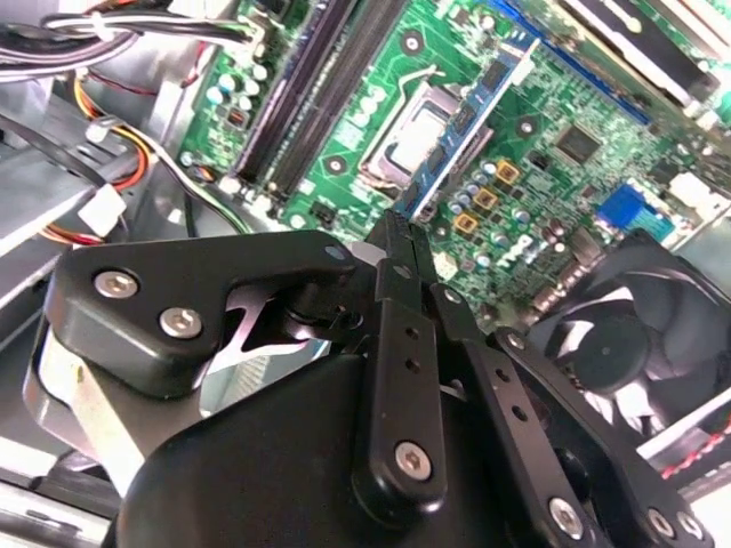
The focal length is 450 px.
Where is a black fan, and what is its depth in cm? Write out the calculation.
Pixel: (621, 343)
Opposite edges: (593, 393), (708, 281)
Span in pixels = sqrt((708 - 593)**2 + (393 - 281)**2) = 161 px
Actual span ~ 6.3 cm
Distance = focal length * actual span / span in pixels = 450 * 6.3 / 161 = 17.6 cm
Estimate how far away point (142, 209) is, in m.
0.29
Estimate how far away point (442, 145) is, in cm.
19.0
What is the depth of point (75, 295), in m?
0.07
